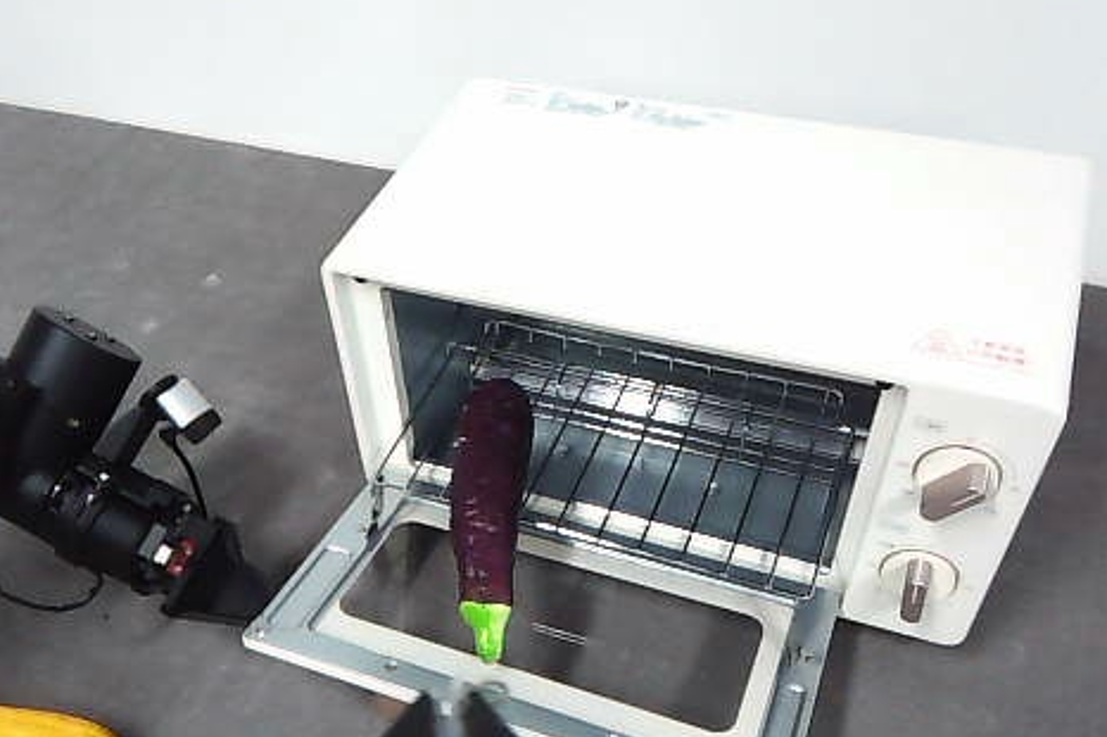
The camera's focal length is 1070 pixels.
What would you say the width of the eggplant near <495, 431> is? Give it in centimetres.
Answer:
Approximately 3.7 cm.
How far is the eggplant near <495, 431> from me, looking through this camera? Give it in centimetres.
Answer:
Approximately 61.5 cm.
